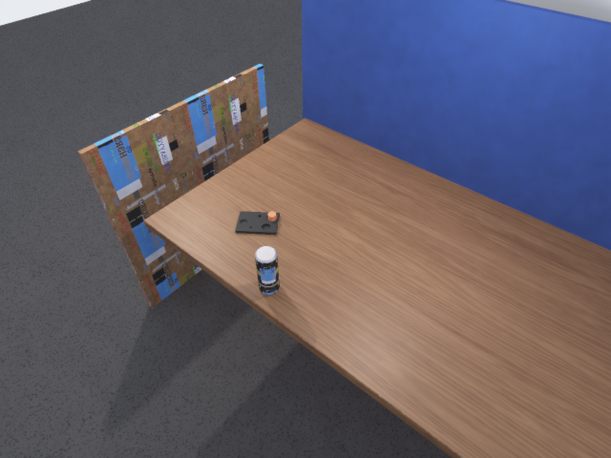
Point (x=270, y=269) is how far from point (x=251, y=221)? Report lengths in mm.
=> 284 millimetres
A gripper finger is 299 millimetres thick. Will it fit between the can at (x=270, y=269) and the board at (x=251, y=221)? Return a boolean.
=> False
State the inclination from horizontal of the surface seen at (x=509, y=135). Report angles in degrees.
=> 90 deg
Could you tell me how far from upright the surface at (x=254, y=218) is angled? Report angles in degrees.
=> 90 deg
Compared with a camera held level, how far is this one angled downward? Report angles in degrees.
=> 45 deg
